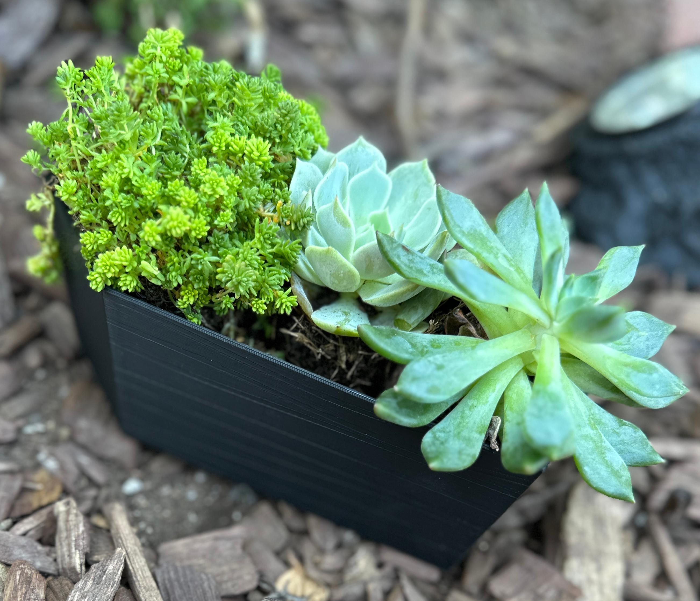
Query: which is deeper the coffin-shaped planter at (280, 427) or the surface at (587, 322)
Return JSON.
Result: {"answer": "coffin-shaped planter at (280, 427)"}
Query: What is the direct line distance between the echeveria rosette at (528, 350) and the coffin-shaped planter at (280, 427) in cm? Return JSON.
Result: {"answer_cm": 9.2}
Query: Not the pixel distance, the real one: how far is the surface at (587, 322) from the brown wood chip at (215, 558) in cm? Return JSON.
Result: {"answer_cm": 16.9}
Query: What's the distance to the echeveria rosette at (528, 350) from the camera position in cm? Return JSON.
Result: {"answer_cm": 27.7}
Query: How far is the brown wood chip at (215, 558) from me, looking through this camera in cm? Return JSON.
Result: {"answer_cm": 32.1}
